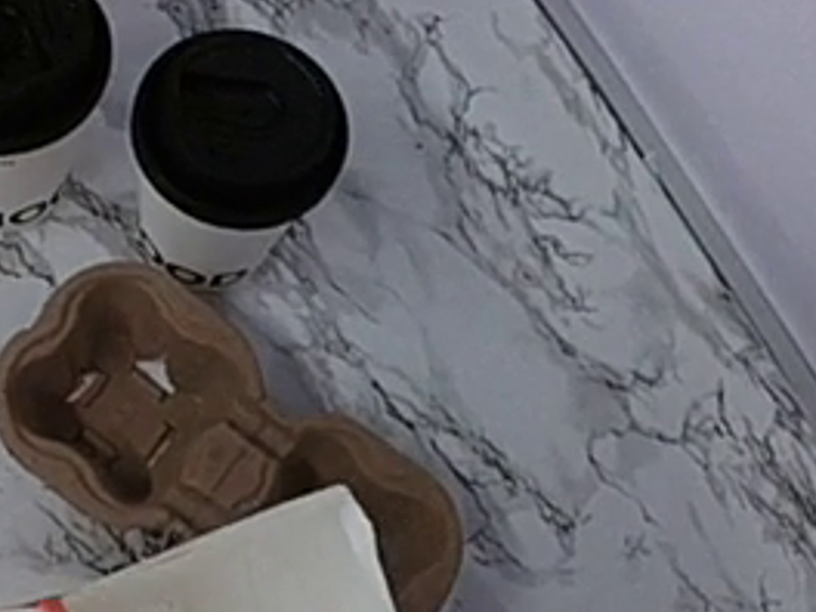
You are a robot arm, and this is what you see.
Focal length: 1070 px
Question: What width must the gripper clear to close on the black lid seen at (236, 119) (centimetres)?
Answer: 8.5 cm

Question: depth from camera for the black lid seen at (236, 119)
[centimetres]
Answer: 40.0 cm

